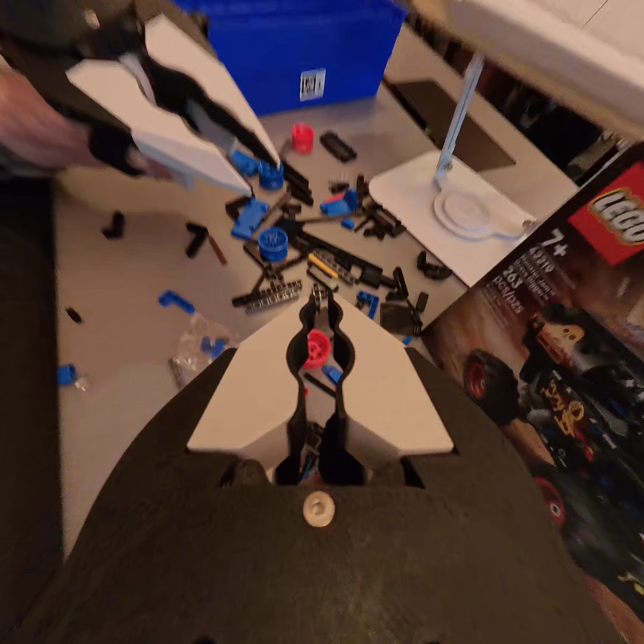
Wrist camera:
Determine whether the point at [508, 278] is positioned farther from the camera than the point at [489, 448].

Yes.

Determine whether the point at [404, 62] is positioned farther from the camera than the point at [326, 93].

Yes.

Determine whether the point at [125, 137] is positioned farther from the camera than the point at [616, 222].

Yes.

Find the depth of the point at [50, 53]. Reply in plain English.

13.9 cm from the camera.

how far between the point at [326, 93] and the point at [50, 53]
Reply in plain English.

My estimate is 38.0 cm.

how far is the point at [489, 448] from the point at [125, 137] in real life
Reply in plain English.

That's roughly 21.3 cm.

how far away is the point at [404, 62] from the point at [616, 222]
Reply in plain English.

I get 62.6 cm.

